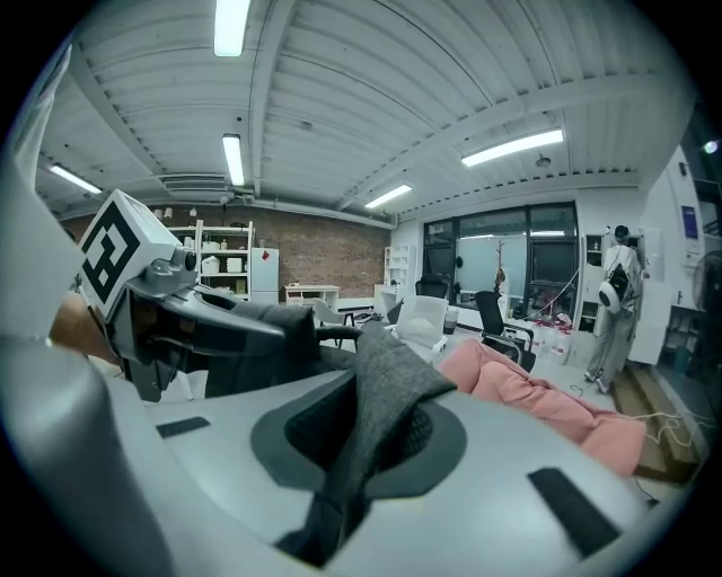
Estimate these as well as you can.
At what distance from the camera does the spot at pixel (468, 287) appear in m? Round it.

3.7 m

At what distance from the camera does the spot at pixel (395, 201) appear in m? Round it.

4.1 m

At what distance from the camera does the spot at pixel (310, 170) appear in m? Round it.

2.7 m

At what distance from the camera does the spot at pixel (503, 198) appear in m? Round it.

2.7 m

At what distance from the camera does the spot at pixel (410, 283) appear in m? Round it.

4.5 m

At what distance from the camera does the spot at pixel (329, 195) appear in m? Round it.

3.8 m

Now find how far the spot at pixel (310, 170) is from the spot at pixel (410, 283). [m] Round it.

3.5 m

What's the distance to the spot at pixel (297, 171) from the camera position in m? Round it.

2.7 m

